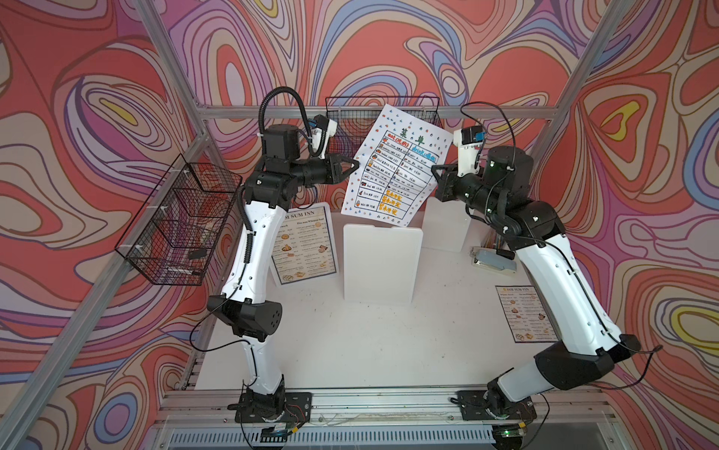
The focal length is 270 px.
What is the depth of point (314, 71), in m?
0.840
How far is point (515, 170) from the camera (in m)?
0.428
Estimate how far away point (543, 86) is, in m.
0.866
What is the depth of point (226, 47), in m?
0.781
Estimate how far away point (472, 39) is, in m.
0.787
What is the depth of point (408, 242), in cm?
79.5
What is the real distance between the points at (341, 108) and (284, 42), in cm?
23.2
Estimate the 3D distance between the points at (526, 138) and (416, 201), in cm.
60.3
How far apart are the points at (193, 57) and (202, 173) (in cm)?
34.6
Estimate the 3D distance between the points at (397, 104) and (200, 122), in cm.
65.7
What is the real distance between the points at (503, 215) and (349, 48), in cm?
67.2
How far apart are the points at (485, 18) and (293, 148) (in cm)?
66.6
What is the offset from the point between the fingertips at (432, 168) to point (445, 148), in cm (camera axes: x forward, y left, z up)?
-4.2, -1.8, 3.3
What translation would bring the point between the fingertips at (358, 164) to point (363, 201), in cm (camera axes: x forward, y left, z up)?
4.8, -1.0, -8.4
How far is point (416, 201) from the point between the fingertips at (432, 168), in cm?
10.1
